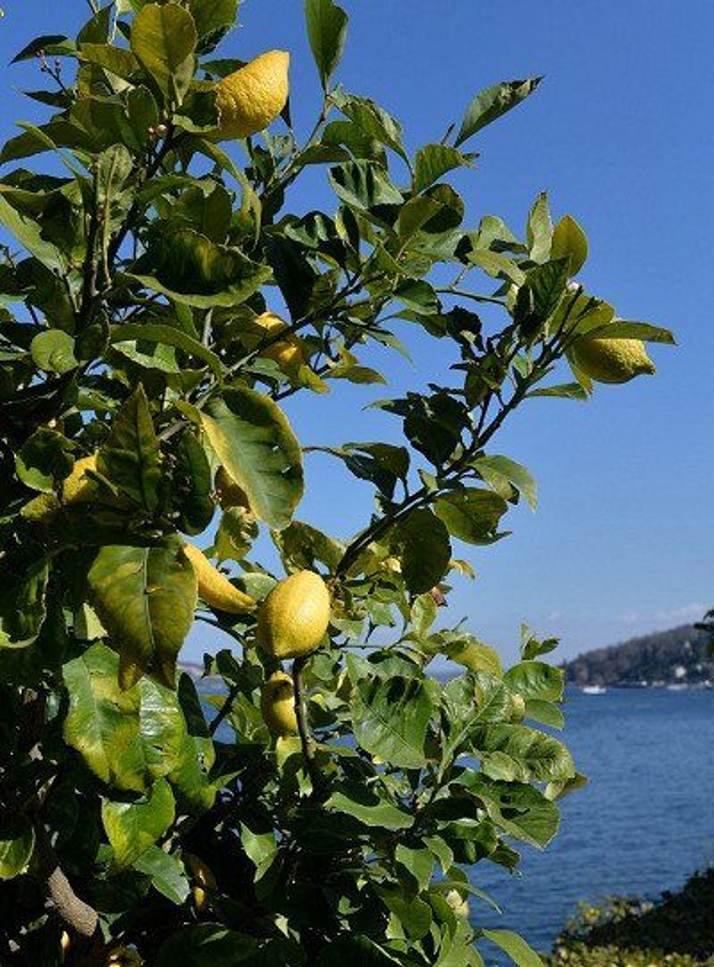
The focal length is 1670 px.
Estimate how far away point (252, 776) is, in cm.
185.2
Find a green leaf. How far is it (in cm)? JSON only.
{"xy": [145, 605], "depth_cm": 125.2}
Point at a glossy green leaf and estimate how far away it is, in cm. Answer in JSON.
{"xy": [257, 452], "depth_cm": 134.4}
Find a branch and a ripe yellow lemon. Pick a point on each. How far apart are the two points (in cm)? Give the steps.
Branch: at (306, 732), depth ≈ 169.9 cm
Ripe yellow lemon: at (293, 616), depth ≈ 152.1 cm
Difference across the image ≈ 13.2 cm
Depth difference = 169.9 - 152.1 = 17.8 cm
Straight-line distance = √(difference across the image² + depth difference²) = √(13.2² + 17.8²) = 22.2 cm
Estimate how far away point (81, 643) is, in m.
1.440
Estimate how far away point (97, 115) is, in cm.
145.3
